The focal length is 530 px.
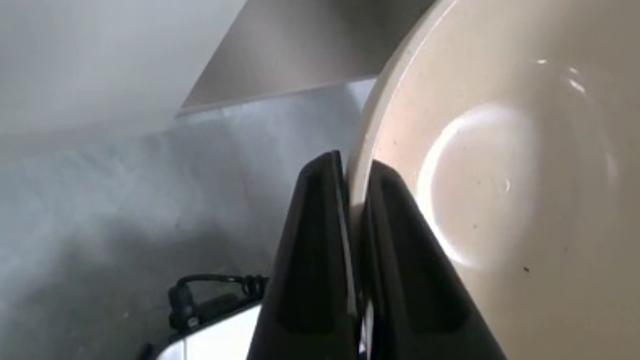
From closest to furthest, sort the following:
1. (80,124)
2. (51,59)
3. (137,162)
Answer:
(51,59) < (80,124) < (137,162)

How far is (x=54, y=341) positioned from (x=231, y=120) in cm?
41.2

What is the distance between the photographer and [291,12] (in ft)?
2.65

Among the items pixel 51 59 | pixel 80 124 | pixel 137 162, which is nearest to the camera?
pixel 51 59

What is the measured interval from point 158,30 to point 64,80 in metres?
0.10

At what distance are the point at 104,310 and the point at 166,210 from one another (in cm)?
16.3

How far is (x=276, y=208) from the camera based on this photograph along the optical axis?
0.86 metres

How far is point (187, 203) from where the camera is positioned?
0.79m

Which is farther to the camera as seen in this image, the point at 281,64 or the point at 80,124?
the point at 281,64

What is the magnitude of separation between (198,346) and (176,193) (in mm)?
321

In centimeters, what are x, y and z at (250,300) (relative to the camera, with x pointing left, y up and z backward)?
(7.3, -12.8, -55.6)

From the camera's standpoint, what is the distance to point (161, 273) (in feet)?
2.44

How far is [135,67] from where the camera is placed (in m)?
0.45

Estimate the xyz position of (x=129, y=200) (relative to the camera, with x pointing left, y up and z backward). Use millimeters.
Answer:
(271, -29, -747)

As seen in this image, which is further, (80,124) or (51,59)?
(80,124)

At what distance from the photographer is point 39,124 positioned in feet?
1.67

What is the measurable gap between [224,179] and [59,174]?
0.24 m

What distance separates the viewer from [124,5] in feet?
1.11

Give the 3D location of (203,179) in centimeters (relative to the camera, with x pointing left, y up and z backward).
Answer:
(17.8, 0.1, -81.0)

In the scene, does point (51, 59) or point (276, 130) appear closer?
point (51, 59)

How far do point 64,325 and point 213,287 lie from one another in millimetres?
249

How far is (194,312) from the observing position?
21.63 inches

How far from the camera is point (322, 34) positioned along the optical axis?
2.712 feet
